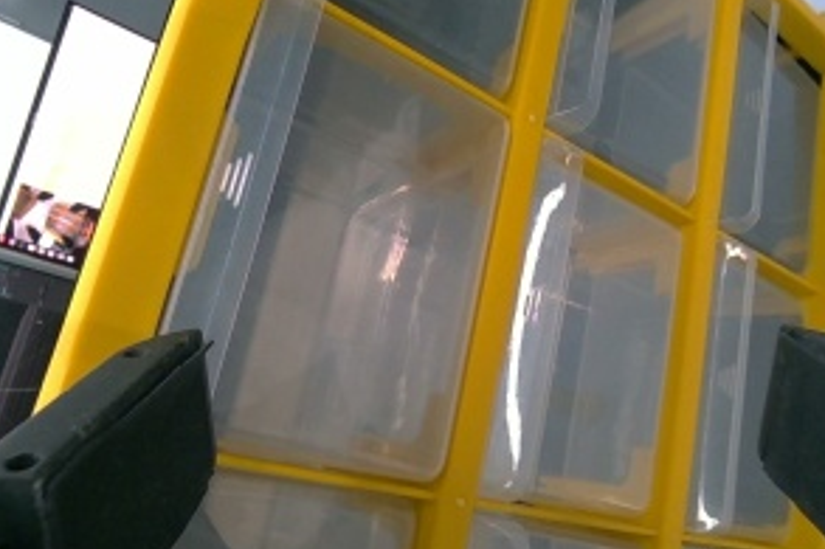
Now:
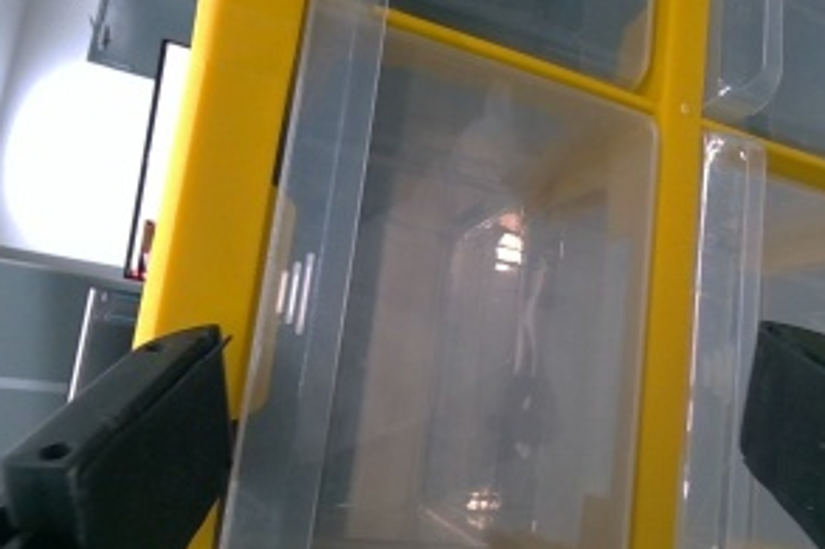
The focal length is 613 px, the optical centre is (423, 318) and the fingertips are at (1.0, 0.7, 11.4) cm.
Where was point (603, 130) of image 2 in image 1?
[473, 125]
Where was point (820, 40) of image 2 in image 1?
[637, 93]
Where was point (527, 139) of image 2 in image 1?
[419, 125]
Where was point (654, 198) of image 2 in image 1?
[501, 179]
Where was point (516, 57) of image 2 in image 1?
[417, 57]
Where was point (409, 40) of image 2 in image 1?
[337, 26]
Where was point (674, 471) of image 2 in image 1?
[493, 392]
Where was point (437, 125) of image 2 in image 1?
[350, 102]
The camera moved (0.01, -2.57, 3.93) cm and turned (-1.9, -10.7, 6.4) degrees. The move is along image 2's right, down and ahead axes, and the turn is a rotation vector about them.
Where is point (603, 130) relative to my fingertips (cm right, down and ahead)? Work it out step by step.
In image 1: (473, 125)
Lens distortion: small
Corrected for the turn = (473, 125) rotated by (1.9, 10.7, -6.4) degrees = (568, 85)
Parallax in y = 85 − 130 = -45 px
Pixels from centre = 85 − 318 = -233 px
Depth = (focal length × move down − pixels from centre × move ahead) / parallax = (613 × (-2.57) − (-233) × 3.93) / (-45) = (-1575.41 − (-915.69)) / (-45) = -659.72 / (-45) = 14.7 cm
Right of the camera = (x − centre x) × depth / focal length = (603 − 423) × 14.7 / 613 = 4.3 cm
Down from the camera = (y − centre y) × depth / focal length = (130 − 318) × 14.7 / 613 = -4.5 cm
From the fingertips = (right, down, depth) − fingertips = (4.3, -4.5, 14.7) − (1.0, 0.7, 11.4) = (3.3, -5.2, 3.3) cm
Between the fingers? no
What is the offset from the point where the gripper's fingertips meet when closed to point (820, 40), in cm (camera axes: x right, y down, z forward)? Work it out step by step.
In image 1: (637, 93)
Lens distortion: small
Corrected for the turn = (637, 93) rotated by (1.9, 10.7, -6.4) degrees = (749, 17)
Parallax in x = 749 − 820 = -71 px
Pixels from centre = 749 − 423 = 326 px
Depth = (focal length × move right − pixels from centre × move ahead) / parallax = (613 × 0.01 − 326 × 3.93) / (-71) = (6.13 − 1281.18) / (-71) = -1275.05 / (-71) = 18.0 cm
Right of the camera = (x − centre x) × depth / focal length = (820 − 423) × 18.0 / 613 = 11.7 cm
Down from the camera = (y − centre y) × depth / focal length = (40 − 318) × 18.0 / 613 = -8.2 cm
From the fingertips = (right, down, depth) − fingertips = (11.7, -8.2, 18.0) − (1.0, 0.7, 11.4) = (10.7, -8.9, 6.6) cm
Between the fingers? no
